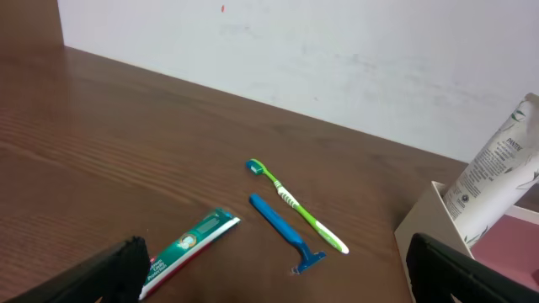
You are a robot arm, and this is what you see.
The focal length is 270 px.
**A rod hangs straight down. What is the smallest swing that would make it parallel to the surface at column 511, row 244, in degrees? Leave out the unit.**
2

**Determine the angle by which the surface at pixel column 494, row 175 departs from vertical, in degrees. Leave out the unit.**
10

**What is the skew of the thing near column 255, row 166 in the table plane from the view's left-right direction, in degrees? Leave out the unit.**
58

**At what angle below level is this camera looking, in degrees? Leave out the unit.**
32

